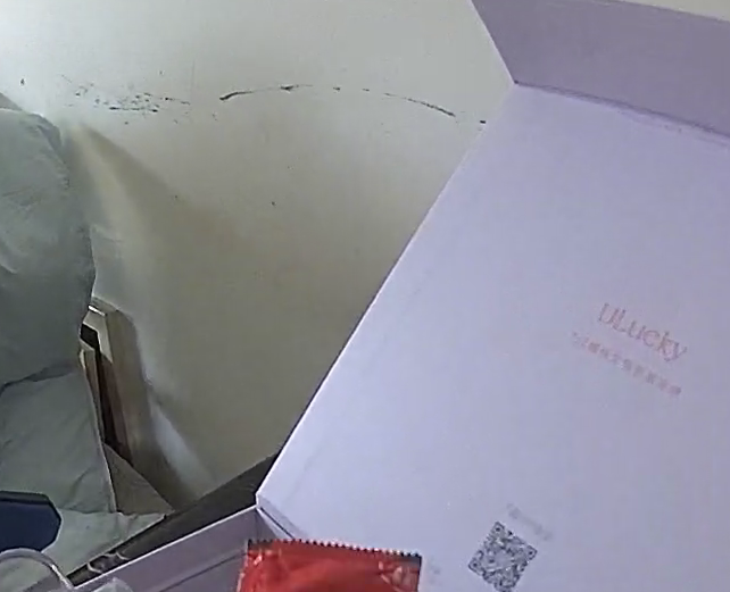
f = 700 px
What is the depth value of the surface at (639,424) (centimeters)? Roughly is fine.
21 cm.
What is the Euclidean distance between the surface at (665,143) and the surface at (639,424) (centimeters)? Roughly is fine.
11 cm.
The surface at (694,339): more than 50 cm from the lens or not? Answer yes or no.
No.
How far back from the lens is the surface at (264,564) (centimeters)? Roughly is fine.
13 cm.
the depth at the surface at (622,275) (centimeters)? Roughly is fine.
24 cm.
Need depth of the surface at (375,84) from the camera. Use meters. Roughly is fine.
0.48 m.
